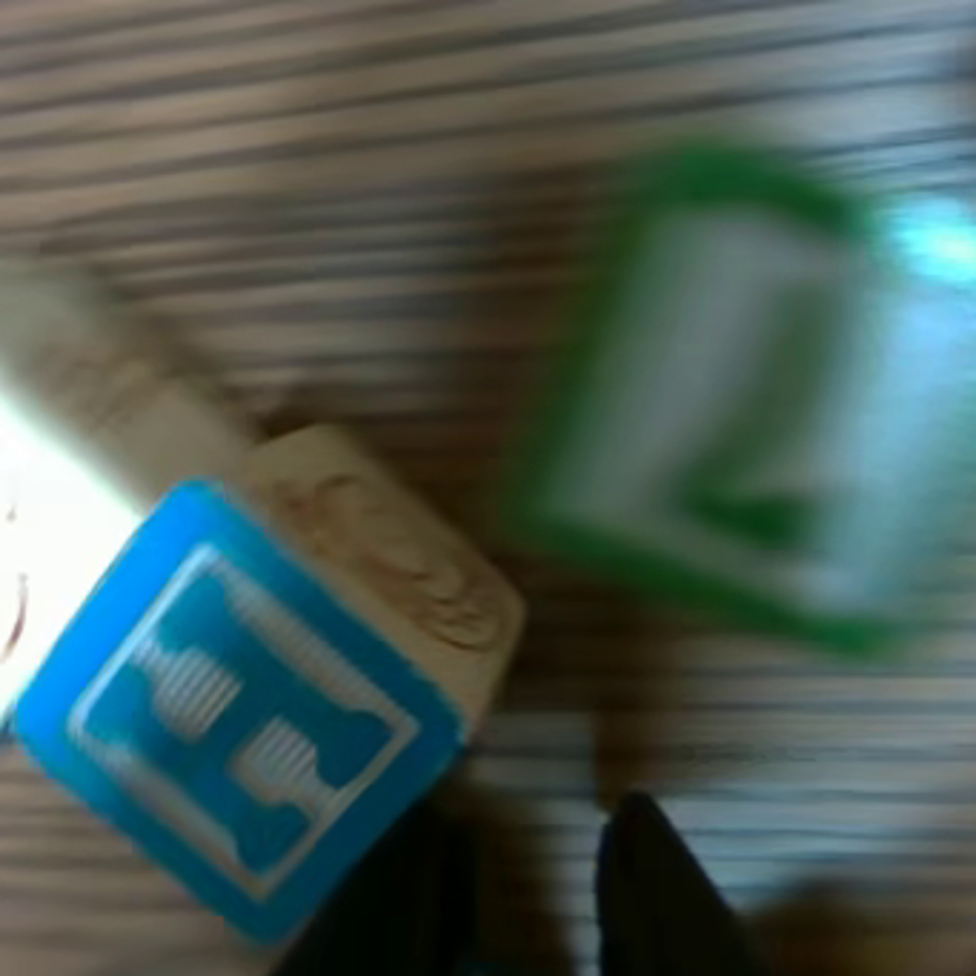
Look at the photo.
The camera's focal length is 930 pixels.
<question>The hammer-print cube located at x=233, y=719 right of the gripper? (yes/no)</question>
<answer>No.</answer>
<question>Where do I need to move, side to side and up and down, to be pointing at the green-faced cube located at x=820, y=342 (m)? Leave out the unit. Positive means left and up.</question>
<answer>(-0.032, +0.048)</answer>
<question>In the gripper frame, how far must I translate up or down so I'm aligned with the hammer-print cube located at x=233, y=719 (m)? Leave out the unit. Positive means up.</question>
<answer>+0.022</answer>
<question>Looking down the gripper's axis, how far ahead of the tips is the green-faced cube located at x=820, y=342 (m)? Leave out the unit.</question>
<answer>0.018</answer>
